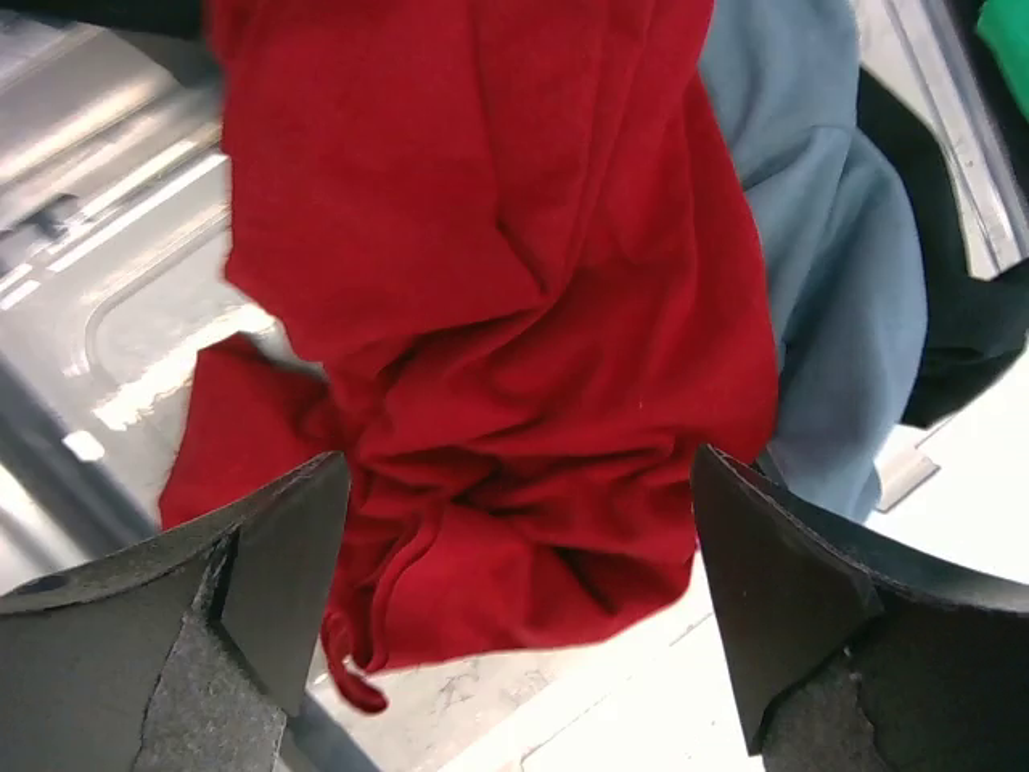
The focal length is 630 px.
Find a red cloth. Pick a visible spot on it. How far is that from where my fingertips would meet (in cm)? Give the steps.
Where the fingertips would meet: at (516, 468), depth ~ 14.9 cm
Red cloth: at (491, 217), depth ~ 20.0 cm
Ahead = object depth - fingertip depth = 20.0 - 14.9 = 5.1 cm
Right of the fingertips ~ -0.9 cm
Down from the fingertips ~ -7.3 cm
Distance = sqrt(ahead**2 + right**2 + down**2) = sqrt(5.1**2 + (-0.9)**2 + (-7.3)**2) = 9.0 cm
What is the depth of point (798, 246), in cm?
22.8
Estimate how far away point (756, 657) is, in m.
0.11
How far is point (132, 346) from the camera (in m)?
0.28
